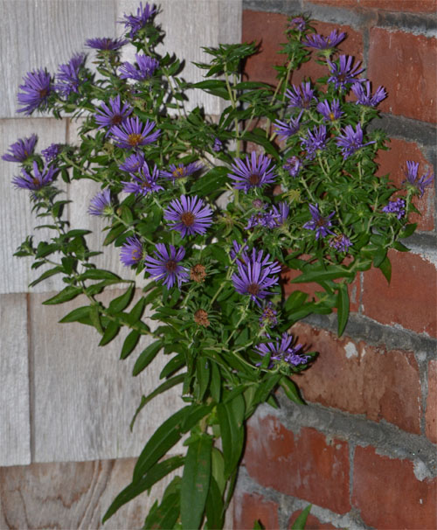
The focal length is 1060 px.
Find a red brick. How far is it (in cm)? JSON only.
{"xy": [361, 379], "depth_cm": 117.1}
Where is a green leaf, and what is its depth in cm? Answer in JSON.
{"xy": [232, 431], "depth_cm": 117.1}
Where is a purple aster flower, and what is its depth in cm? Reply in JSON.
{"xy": [282, 352], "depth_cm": 109.3}
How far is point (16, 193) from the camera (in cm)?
123.9
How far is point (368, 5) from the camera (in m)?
1.127
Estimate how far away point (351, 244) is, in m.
1.087
